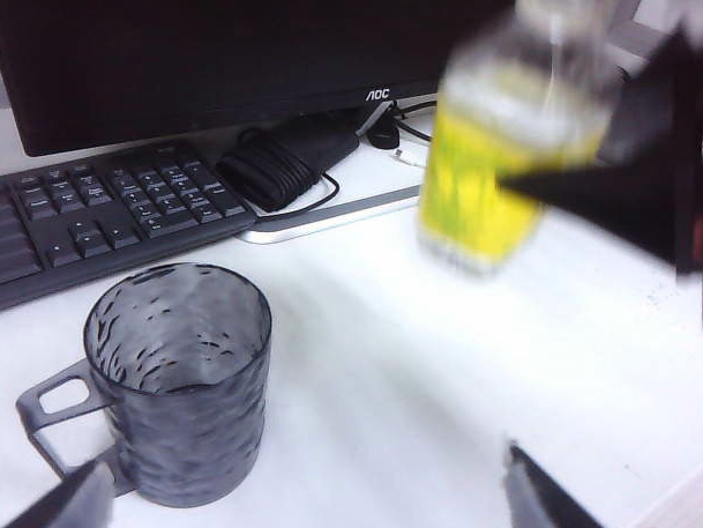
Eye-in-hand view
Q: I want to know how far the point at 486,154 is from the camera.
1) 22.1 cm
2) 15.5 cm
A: 1) 22.1 cm
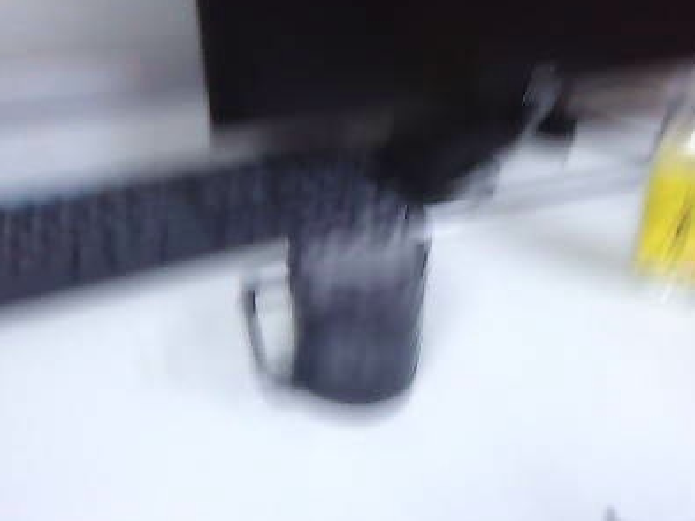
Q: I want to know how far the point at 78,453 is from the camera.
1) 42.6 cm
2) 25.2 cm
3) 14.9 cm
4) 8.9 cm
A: 1) 42.6 cm
